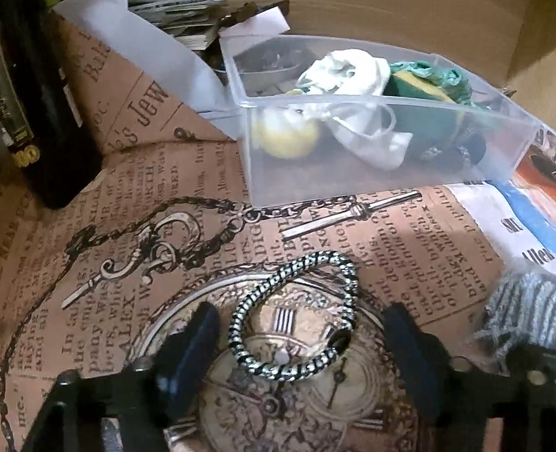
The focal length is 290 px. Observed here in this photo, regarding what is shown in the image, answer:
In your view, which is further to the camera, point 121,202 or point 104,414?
point 121,202

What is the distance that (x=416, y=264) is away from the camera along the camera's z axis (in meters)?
0.146

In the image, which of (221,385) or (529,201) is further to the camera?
(529,201)

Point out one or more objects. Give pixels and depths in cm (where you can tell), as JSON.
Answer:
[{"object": "dark bottle", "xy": [24, 88]}, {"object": "white cloth", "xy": [349, 68], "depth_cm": 15.6}, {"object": "clear plastic bin", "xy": [256, 157]}, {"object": "yellow ball", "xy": [289, 133], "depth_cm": 13.3}]

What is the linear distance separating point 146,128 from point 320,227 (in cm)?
15.5

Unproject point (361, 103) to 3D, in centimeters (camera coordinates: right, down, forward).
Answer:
(4.0, -6.0, 12.5)

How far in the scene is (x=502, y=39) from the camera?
0.972 feet

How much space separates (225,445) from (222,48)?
238mm

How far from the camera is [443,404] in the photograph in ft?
0.175

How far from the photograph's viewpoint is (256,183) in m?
0.156

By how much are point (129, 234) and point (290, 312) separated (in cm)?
10.7

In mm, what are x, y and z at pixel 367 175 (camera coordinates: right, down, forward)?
(56, -32, 172)

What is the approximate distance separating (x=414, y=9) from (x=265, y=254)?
1.340 ft

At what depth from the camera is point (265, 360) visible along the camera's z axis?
10.7 centimetres

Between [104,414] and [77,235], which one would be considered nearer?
[104,414]

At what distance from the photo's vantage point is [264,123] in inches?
4.93

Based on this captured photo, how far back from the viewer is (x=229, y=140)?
221mm

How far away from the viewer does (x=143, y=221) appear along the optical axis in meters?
0.167
